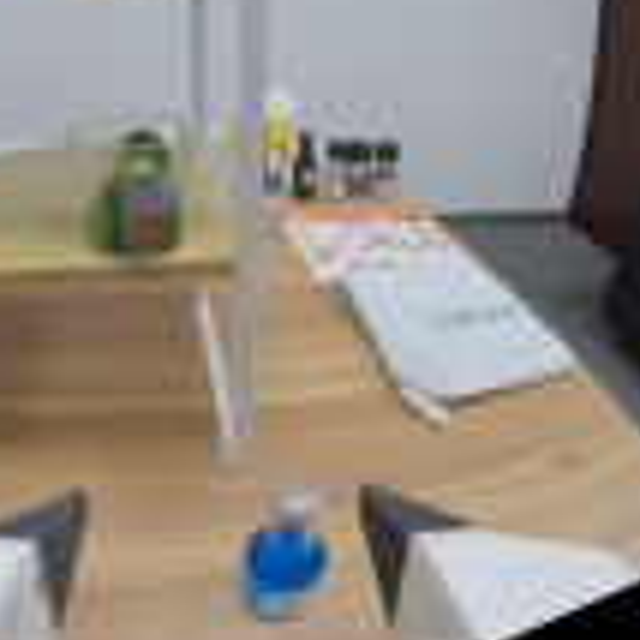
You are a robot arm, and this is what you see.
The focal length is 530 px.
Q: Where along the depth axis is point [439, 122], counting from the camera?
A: The camera is 226.5cm from point [439, 122].
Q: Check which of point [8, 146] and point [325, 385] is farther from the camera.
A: Farther: point [8, 146]
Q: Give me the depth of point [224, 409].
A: 37.0cm.
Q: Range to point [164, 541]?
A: The depth is 27.9cm.
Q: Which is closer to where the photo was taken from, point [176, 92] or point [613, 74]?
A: Point [176, 92] is closer.
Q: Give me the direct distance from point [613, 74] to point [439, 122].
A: I get 113.0cm.
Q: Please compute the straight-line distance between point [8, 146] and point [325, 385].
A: Close to 55.0cm.
